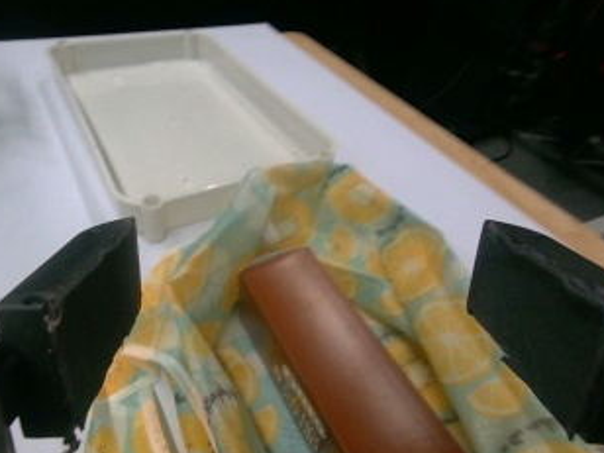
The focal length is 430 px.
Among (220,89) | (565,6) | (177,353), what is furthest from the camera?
(565,6)

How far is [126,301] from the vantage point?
8.3cm

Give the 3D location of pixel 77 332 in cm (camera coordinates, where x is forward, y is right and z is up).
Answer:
(6.5, -3.6, -1.7)

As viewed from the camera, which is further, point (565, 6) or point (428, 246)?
point (565, 6)

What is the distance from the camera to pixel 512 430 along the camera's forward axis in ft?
0.663

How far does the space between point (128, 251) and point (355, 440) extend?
6.01 inches

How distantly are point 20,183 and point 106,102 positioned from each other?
6.12 inches

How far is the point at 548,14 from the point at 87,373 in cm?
189.2

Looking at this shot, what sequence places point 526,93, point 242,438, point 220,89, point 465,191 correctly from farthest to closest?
point 526,93 > point 220,89 > point 465,191 > point 242,438

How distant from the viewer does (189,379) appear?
18.0 centimetres

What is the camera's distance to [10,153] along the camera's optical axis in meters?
0.374

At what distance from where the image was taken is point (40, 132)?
40.5 cm

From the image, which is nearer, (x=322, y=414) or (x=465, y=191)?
(x=322, y=414)

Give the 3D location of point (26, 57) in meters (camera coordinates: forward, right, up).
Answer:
(0.510, -0.353, 0.217)

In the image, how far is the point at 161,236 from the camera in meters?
0.321

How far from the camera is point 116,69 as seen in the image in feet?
1.698

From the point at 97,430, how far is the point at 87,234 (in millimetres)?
184

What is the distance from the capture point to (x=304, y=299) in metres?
0.242

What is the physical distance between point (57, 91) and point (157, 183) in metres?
0.205

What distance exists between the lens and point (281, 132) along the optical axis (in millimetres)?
462

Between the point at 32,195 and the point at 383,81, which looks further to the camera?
the point at 383,81

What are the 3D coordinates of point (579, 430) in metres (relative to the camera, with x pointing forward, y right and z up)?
(0.071, 0.043, -0.032)

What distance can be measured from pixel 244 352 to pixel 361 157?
0.876 ft
